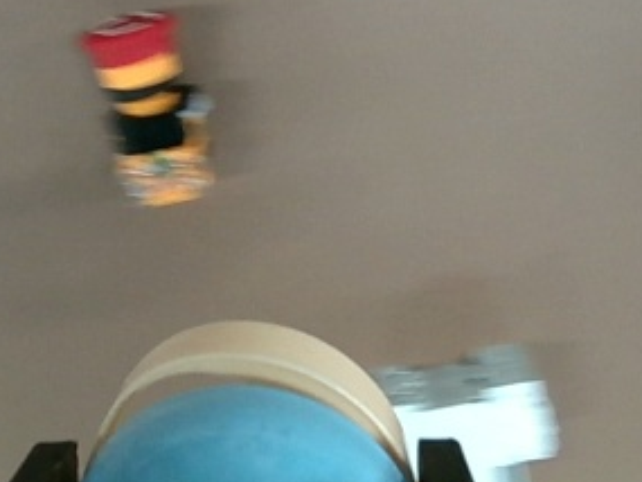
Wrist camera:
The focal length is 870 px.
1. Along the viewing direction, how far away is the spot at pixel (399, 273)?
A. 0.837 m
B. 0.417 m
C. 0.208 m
B.
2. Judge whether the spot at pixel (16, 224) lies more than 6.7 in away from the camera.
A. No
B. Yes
B.
